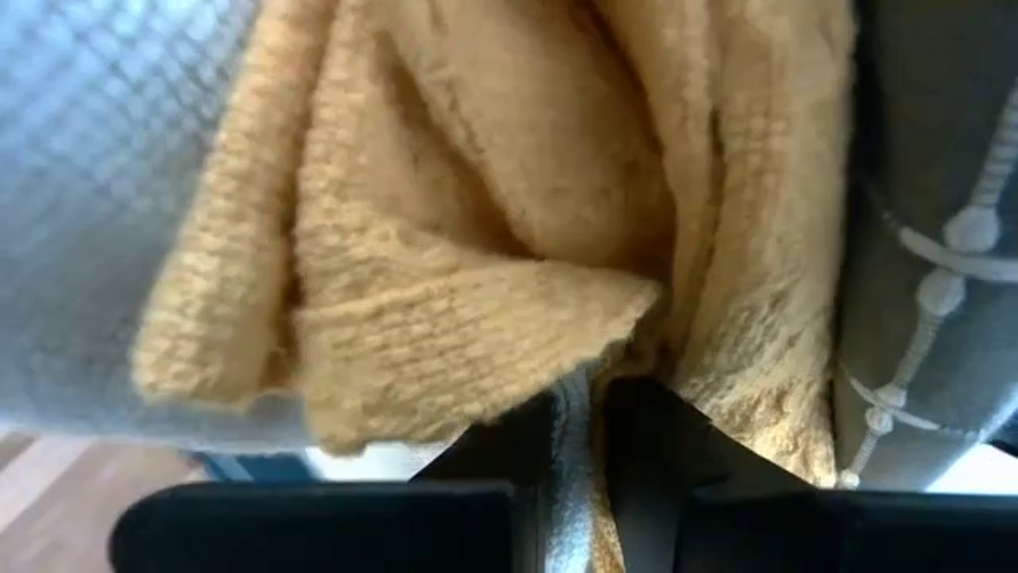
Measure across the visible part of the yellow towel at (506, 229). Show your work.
Actual size ≈ 10.4 cm
Endpoints: (186, 216), (841, 243)
Size in the image = √((841 - 186)² + (243 - 216)²) = 656 px
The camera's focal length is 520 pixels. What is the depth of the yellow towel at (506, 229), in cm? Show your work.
Depth = focal length × actual size / size in the image = 520 × 10.4 / 656 = 8.2 cm
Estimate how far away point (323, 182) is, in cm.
7.8
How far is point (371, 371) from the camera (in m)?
0.080
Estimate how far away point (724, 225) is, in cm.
8.2
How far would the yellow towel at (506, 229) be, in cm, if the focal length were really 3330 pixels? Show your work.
Depth = focal length × actual size / size in the image = 3330 × 10.4 / 656 = 52.8 cm
